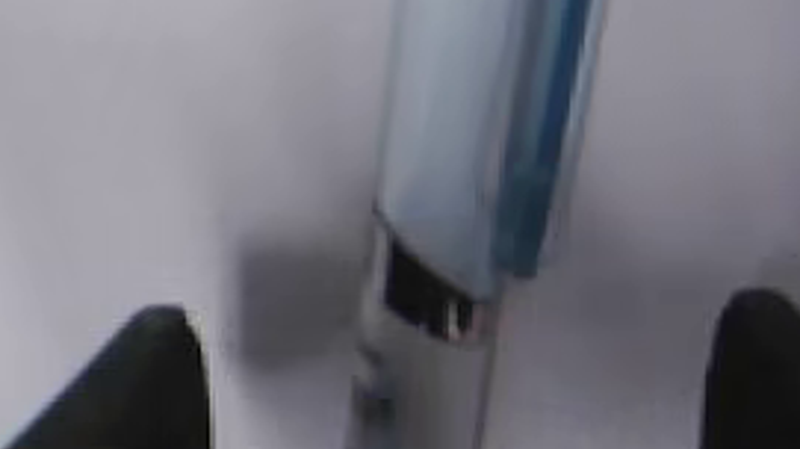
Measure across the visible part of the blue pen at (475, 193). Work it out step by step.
Physical size ≈ 1.5 cm
Endpoints: (379, 182), (560, 203)
Size in pixels = sqrt((560 - 379)^2 + (203 - 182)^2) = 182 px
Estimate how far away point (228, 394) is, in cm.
13.1
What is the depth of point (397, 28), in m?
0.111
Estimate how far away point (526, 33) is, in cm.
11.0
